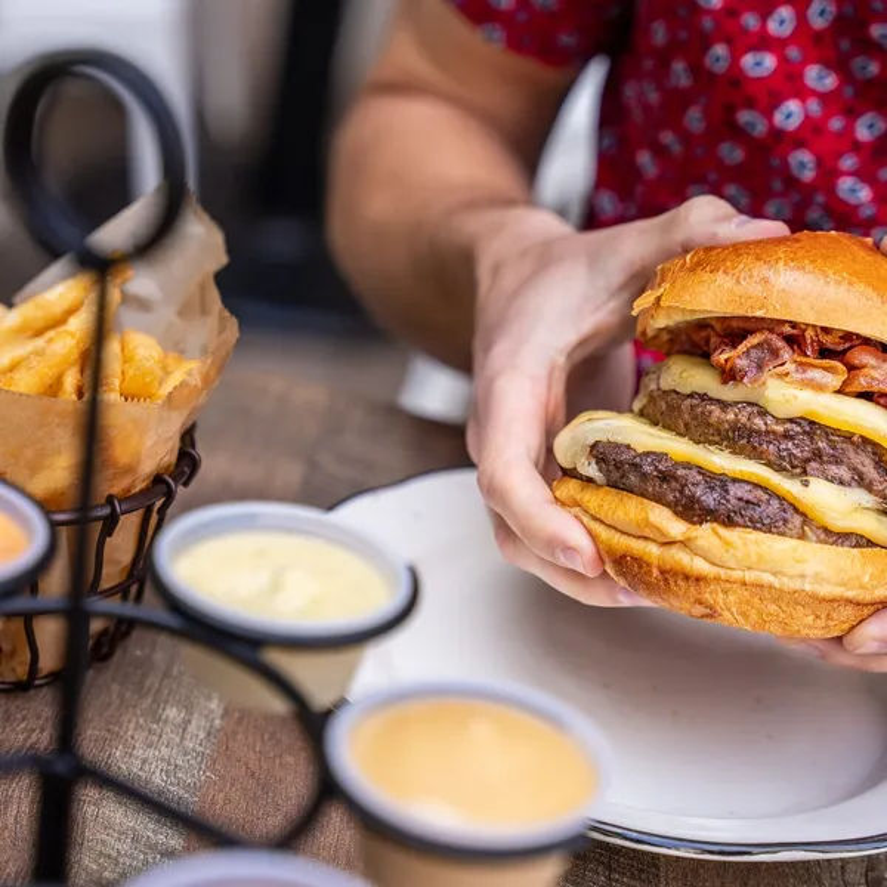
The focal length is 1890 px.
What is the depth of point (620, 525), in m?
0.65
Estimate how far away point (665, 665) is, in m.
0.69
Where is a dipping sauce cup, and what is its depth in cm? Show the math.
Position in the image: (467, 784)
Opposite edges: (331, 769), (597, 796)
Size in the image = sqrt((597 - 331)**2 + (796 - 769)**2) = 267 px
Physical size ~ 6.0 cm
Distance from the camera = focal length * physical size / size in the image = 1890 * 6.0 / 267 = 42.5 cm
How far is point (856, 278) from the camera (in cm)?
63.9
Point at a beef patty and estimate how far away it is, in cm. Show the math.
Position in the image: (710, 494)
Opposite edges: (592, 456), (872, 547)
Size in the image = sqrt((872 - 592)**2 + (547 - 456)**2) = 294 px
Physical size ~ 10.0 cm
Distance from the camera = focal length * physical size / size in the image = 1890 * 10.0 / 294 = 64.3 cm
